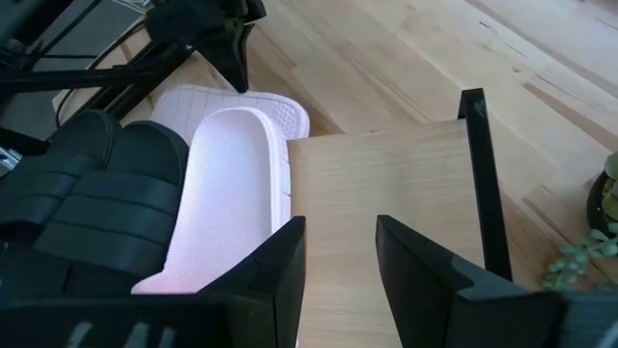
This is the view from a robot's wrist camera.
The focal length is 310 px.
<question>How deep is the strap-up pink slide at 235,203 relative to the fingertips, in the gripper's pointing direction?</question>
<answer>10.0cm forward.</answer>
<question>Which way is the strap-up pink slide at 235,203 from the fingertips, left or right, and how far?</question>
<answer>Roughly 6.6cm left for the strap-up pink slide at 235,203.</answer>
